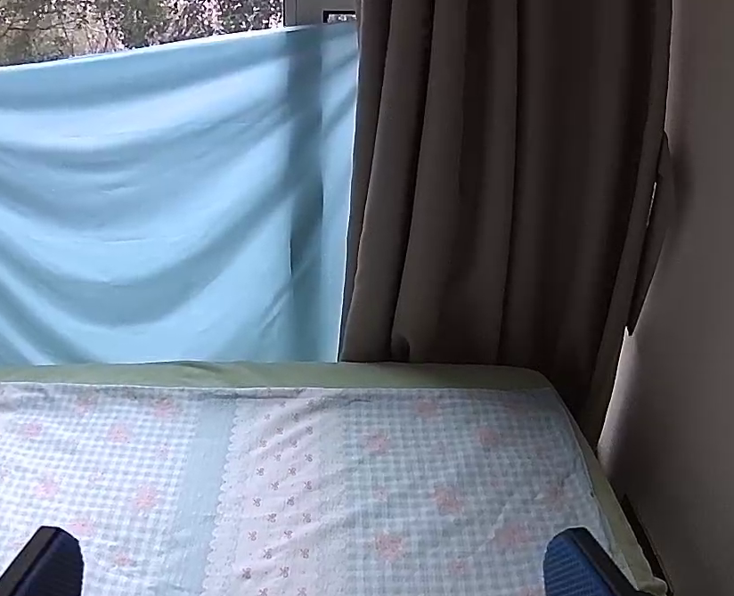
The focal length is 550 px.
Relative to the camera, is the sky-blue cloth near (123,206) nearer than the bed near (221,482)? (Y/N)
N
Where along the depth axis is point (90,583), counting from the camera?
About 564 mm
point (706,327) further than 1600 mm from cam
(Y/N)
N
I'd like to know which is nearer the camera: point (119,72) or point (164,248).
Point (119,72)
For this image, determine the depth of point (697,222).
About 795 mm
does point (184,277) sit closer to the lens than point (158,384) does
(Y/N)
N
